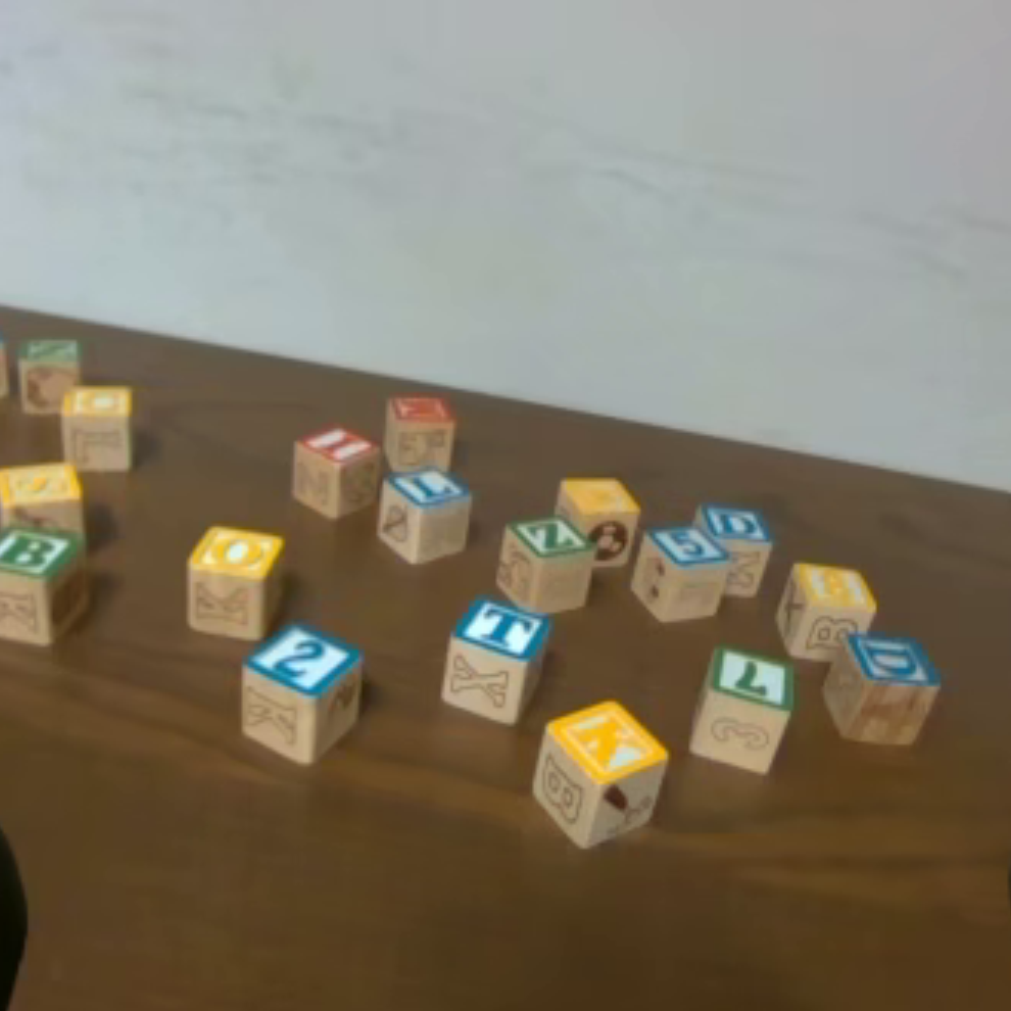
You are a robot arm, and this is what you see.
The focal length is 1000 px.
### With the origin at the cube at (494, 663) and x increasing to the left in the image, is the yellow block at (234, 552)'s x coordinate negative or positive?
positive

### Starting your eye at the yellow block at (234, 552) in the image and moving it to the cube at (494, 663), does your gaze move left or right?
right

